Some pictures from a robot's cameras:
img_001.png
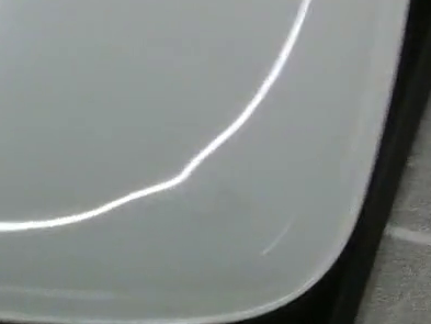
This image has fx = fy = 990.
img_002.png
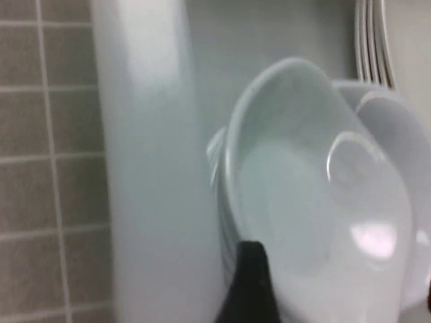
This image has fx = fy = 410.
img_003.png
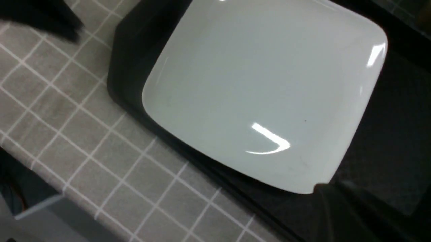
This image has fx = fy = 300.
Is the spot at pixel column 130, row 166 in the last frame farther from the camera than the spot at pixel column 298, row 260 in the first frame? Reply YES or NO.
YES.
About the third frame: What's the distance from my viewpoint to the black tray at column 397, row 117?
377 mm.
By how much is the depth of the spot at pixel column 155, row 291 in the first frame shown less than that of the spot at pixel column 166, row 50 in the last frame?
117 mm.
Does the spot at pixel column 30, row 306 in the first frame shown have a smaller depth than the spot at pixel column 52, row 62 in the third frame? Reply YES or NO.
YES.
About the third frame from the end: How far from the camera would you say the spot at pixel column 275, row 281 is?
256 mm.
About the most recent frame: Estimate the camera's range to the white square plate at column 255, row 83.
380 mm.
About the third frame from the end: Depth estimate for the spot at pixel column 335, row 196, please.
263 mm.
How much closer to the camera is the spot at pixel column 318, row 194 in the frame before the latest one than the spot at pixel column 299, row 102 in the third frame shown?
175 mm.
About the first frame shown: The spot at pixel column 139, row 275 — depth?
254 mm.
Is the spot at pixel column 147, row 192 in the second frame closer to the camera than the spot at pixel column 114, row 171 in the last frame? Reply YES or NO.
YES.
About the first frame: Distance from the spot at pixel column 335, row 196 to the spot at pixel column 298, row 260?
19 mm.
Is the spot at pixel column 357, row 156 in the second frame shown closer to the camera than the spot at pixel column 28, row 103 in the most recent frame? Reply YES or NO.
YES.
